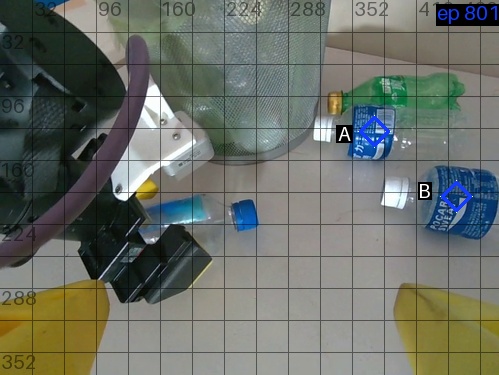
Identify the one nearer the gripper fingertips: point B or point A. point B
